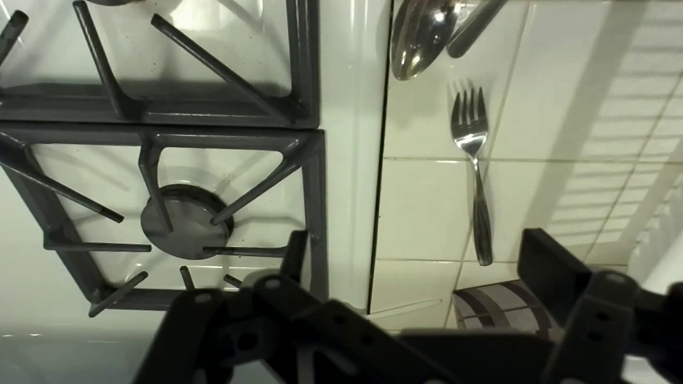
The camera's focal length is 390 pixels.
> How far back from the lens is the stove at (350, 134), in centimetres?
29.4 centimetres
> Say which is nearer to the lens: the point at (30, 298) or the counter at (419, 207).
The counter at (419, 207)
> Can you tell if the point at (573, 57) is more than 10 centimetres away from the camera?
Yes
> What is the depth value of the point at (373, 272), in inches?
15.4 inches
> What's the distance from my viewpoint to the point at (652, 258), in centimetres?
32.9 centimetres
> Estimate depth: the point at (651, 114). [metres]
0.271 metres
